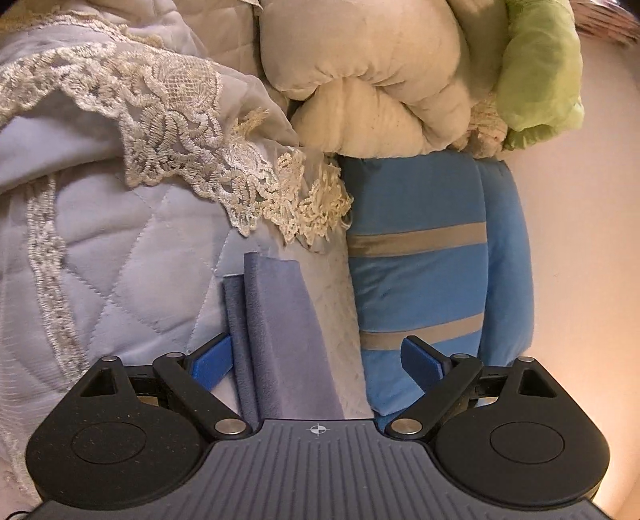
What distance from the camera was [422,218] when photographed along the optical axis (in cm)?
55.3

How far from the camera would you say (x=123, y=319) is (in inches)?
4.11

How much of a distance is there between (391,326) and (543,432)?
562 mm

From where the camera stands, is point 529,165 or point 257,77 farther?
point 529,165

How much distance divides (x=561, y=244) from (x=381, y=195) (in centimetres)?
79.2

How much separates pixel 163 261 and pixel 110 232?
3.1 cm

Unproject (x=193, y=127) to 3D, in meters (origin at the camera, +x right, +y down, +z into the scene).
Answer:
(-0.060, -0.070, 0.124)

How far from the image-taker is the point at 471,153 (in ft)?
1.958

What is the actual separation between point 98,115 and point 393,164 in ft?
1.694

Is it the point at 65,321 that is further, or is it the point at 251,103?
the point at 251,103

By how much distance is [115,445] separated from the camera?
4.5 centimetres

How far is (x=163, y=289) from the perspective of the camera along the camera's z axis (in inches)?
4.96

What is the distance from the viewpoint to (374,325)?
0.603m

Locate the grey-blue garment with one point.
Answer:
[279, 332]

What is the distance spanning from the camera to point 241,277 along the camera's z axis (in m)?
0.178

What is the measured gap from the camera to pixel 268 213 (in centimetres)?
22.0

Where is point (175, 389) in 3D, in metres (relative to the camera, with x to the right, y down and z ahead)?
(-0.040, 0.034, 0.073)

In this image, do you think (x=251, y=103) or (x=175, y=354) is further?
(x=251, y=103)
